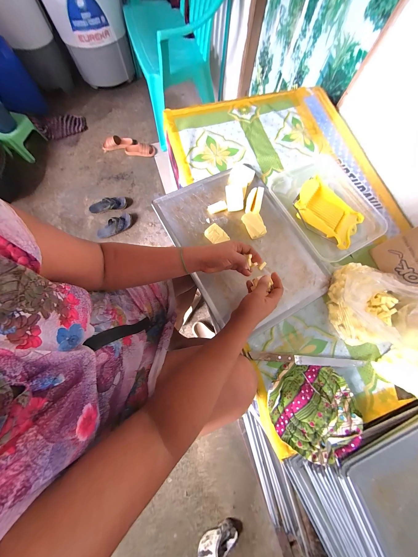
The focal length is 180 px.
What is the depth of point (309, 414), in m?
0.37
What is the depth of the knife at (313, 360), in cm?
41.6
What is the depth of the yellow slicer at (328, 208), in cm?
49.9
